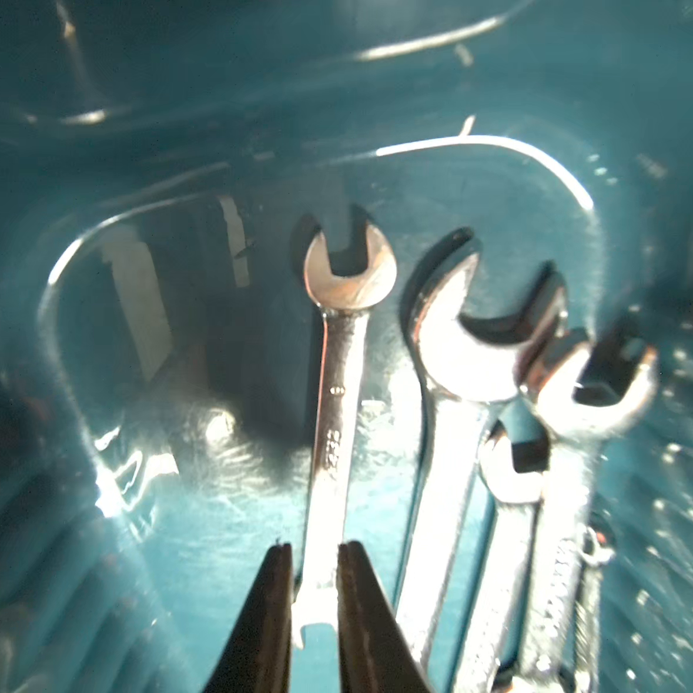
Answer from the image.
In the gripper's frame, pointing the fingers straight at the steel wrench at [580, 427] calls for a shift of 0.062 metres right and 0.028 metres up.
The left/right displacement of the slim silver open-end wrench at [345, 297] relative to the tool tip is 0.006 metres right.
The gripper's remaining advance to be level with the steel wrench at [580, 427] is 0.012 metres.
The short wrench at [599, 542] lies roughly 0.082 metres from the fingertips.
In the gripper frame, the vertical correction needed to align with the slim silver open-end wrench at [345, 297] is 0.055 metres up.
